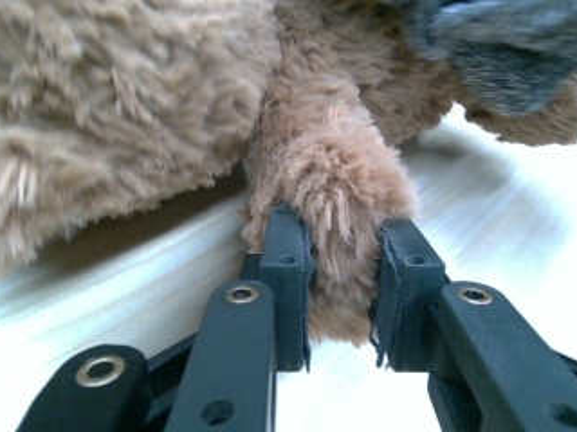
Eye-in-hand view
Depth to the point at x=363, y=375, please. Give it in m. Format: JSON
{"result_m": 0.143}
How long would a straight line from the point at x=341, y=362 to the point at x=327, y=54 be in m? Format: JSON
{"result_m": 0.111}
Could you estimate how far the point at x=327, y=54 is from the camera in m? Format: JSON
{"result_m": 0.137}
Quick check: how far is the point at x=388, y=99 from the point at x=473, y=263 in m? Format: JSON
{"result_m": 0.093}
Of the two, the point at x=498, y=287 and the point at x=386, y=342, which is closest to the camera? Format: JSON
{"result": "point at x=386, y=342"}
